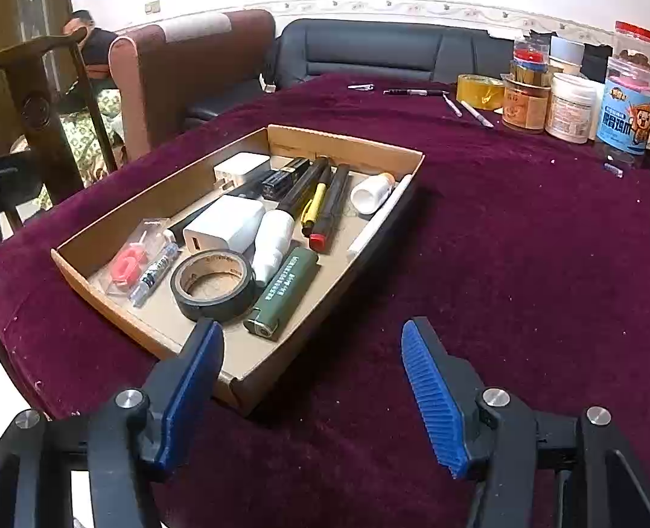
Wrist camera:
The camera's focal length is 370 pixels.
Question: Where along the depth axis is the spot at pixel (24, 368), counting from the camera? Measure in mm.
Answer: Around 192 mm.

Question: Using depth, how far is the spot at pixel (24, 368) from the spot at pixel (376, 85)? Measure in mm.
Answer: approx 784 mm

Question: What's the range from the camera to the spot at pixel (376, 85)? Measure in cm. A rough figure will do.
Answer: 73 cm, roughly.

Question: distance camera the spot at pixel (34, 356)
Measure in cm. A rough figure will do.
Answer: That's 20 cm.

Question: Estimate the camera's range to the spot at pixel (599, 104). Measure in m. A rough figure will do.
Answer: I'd estimate 0.45 m.

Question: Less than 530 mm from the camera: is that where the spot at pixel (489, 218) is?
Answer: yep

